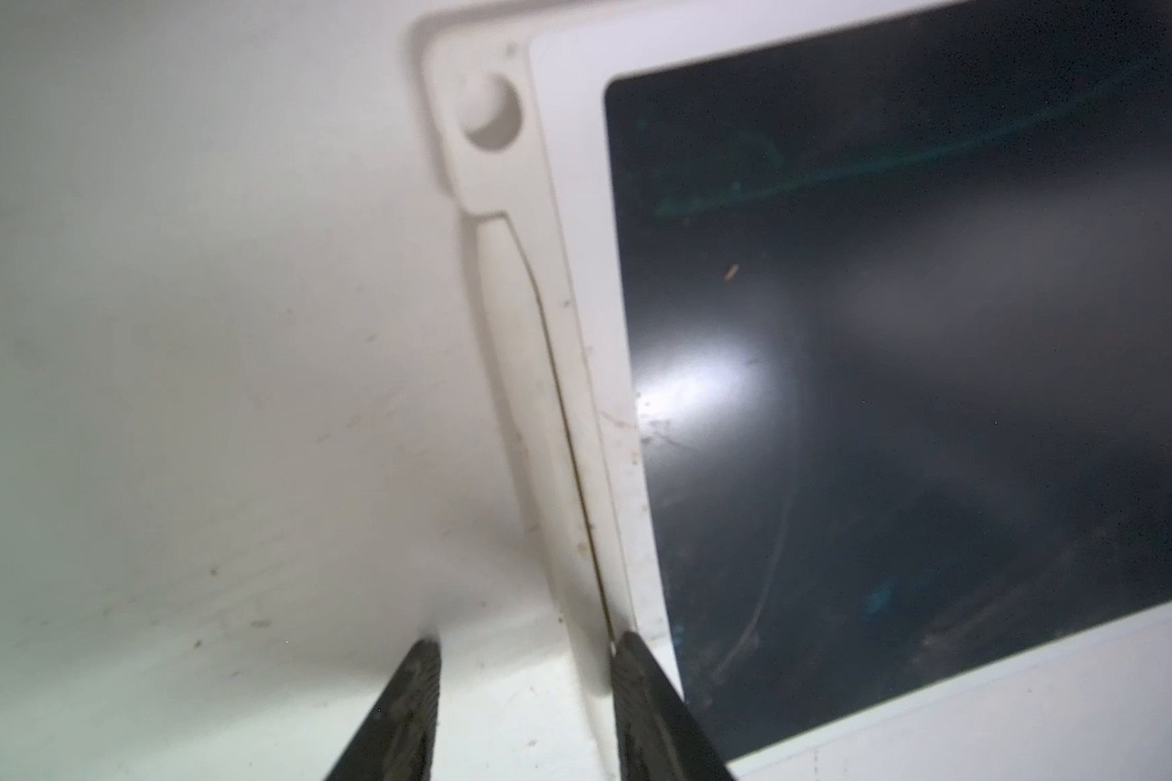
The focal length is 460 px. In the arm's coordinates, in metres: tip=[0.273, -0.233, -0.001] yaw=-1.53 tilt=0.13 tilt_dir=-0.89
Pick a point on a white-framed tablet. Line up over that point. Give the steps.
White-framed tablet: pixel (536, 178)
Going straight down, the gripper lands at: (527, 657)
Gap right in the picture ≈ 0.001 m
Gap up in the picture ≈ 0.085 m
Picture right, in the arm's axes = (cos(yaw), sin(yaw)) = (cos(-1.53), sin(-1.53)) = (0.041, -0.999)
Picture up, in the arm's axes = (-sin(yaw), cos(yaw)) = (0.999, 0.041)
Move = gap right × picture right + gap up × picture up = 0.001 × (0.041, -0.999) + 0.085 × (0.999, 0.041) = (0.085, 0.002) m
Target = tip + move = (0.273, -0.233) + (0.085, 0.002) = (0.358, -0.231) m
Distance to move = √(0.085² + 0.002²) = 0.085 m
Already lined up (within 0.02 m)? 0.085 ≥ 0.02, so no
